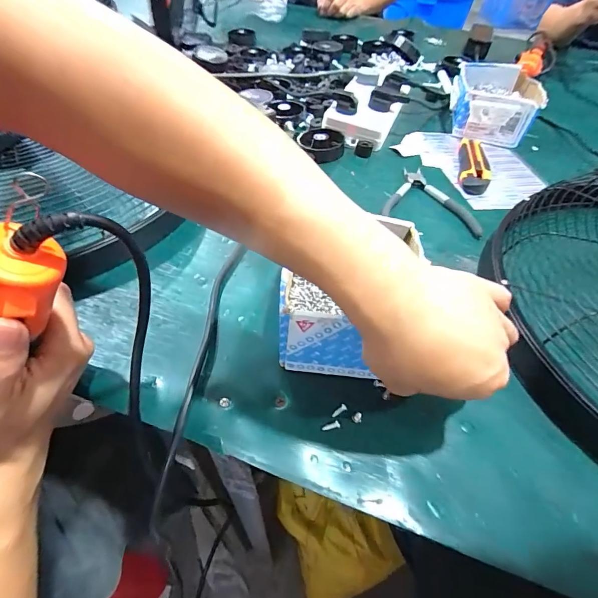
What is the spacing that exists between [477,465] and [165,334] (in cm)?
27.2

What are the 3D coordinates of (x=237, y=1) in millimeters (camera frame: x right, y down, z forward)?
(-180, -866, 1084)

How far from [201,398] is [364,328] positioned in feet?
0.498

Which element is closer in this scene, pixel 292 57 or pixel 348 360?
pixel 348 360

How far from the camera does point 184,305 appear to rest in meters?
0.356

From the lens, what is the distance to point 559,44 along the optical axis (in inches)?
33.45

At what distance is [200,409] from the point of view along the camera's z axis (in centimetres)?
28.1

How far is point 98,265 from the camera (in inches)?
14.69

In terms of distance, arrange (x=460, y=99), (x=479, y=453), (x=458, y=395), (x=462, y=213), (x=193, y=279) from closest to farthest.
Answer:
(x=458, y=395) → (x=479, y=453) → (x=193, y=279) → (x=462, y=213) → (x=460, y=99)

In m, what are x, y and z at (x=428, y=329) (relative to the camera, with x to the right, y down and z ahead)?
(0.065, 0.015, 0.187)

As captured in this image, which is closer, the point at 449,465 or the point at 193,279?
the point at 449,465

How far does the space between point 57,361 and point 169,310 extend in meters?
0.123

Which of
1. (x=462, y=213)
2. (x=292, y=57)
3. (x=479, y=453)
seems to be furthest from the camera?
(x=292, y=57)

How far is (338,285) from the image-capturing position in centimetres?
18.7

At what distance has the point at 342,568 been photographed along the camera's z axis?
2.153 feet

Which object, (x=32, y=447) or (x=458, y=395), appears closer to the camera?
(x=458, y=395)

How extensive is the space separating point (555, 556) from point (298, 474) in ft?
0.547

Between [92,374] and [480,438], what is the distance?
12.17 inches

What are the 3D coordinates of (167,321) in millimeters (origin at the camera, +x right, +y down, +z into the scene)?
(-121, 20, 342)

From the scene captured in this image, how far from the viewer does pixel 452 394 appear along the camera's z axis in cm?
21.9

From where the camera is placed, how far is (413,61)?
2.522 feet

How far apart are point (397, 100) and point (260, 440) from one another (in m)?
0.530

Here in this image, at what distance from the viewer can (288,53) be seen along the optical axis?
0.787 metres
